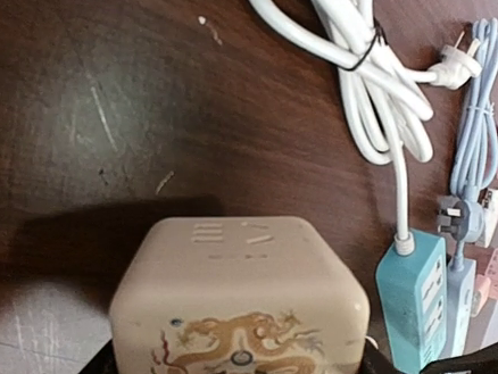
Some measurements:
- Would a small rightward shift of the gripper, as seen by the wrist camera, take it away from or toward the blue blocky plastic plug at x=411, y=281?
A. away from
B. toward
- B.
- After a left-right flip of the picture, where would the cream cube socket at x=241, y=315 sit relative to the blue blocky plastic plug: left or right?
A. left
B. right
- B.
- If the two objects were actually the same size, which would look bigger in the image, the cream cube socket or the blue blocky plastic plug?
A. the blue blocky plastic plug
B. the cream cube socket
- B.
